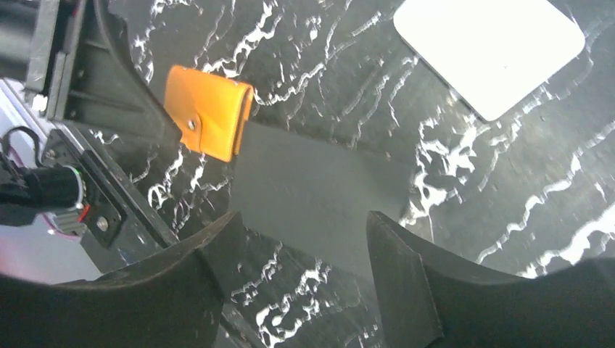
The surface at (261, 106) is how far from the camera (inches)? 12 in
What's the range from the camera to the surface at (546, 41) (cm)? 19 cm
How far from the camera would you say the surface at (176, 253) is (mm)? 93 mm
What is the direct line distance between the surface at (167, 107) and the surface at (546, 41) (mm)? 340 mm
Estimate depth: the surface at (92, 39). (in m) 0.22 m
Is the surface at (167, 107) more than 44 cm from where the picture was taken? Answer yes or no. no
